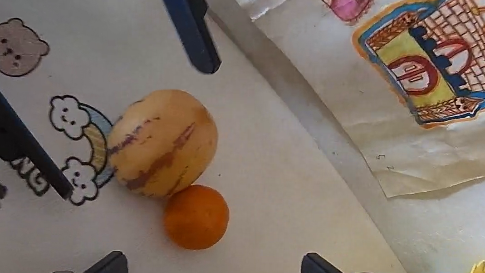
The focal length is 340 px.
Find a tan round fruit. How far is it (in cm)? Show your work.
Position in the image: (161, 144)
Edge pixels: (127, 187), (197, 100)
Size in the image = sqrt((197 - 127)**2 + (187 - 100)**2) = 112 px
Physical size ~ 5.0 cm
Depth = focal length * physical size / size in the image = 340 * 5.0 / 112 = 15.2 cm
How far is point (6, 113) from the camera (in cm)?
10.3
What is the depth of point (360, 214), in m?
0.27
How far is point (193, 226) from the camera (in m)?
0.17
